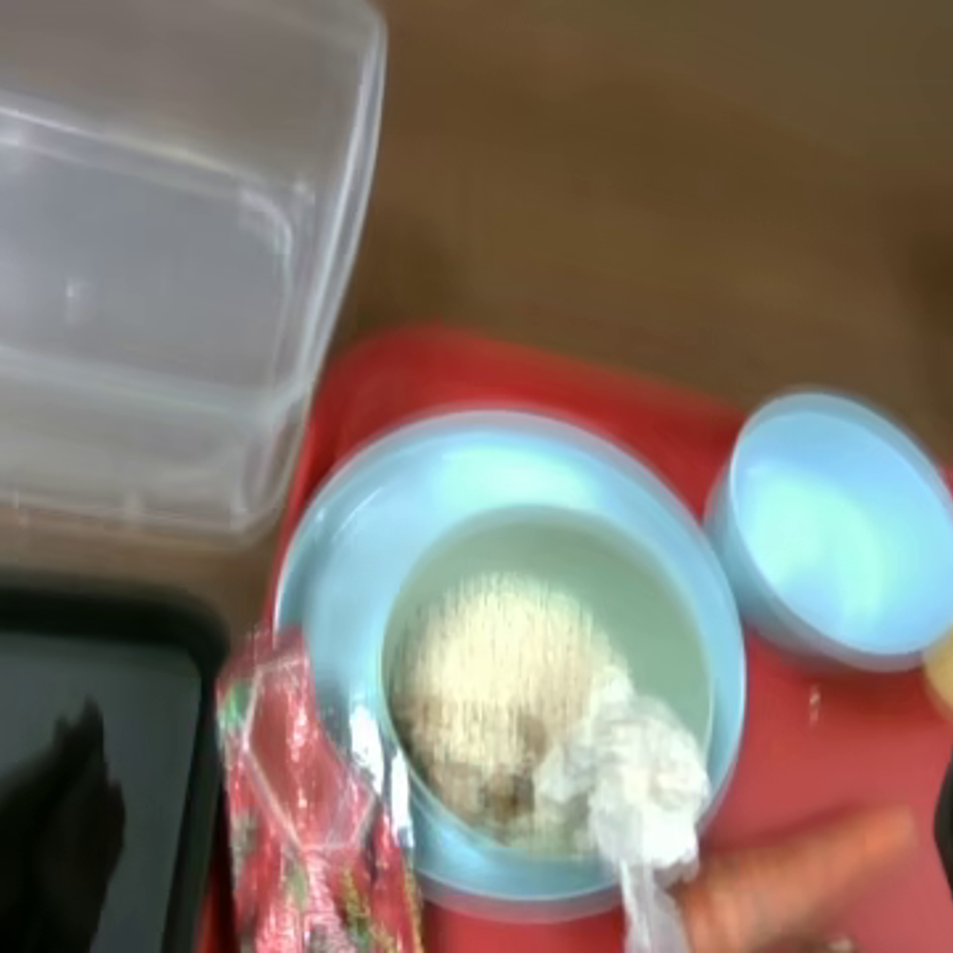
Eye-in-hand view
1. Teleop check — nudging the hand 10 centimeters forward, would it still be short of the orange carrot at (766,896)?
yes
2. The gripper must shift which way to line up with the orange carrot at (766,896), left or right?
right
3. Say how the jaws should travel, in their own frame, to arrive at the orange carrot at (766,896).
right 8.2 centimeters, down 18.6 centimeters, forward 13.0 centimeters
